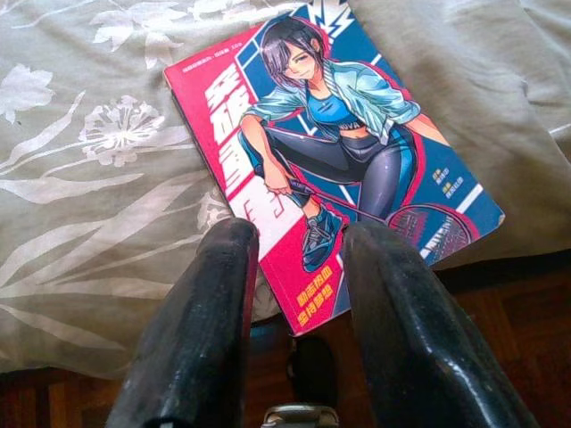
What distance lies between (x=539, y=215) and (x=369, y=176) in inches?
5.56

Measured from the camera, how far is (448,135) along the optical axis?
0.797 feet

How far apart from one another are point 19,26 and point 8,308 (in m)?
0.213

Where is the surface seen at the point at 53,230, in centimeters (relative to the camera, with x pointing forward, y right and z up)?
(23.7, -15.5, -1.1)

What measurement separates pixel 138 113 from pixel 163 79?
3.1 centimetres

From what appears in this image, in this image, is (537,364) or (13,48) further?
(537,364)

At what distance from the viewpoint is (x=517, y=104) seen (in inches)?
9.82

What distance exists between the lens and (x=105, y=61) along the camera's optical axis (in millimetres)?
263

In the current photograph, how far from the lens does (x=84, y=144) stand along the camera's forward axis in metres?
0.248

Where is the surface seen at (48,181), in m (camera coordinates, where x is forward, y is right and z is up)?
(0.242, -0.162, 0.022)

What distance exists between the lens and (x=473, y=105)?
0.810ft

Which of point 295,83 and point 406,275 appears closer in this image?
point 406,275

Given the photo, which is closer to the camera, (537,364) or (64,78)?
(64,78)

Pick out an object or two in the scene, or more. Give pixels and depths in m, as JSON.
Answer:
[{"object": "book", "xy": [330, 160], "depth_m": 0.235}]

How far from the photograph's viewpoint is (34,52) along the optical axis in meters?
0.266

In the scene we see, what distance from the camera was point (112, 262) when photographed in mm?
238

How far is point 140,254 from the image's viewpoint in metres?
0.239

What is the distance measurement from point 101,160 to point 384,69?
0.690 feet
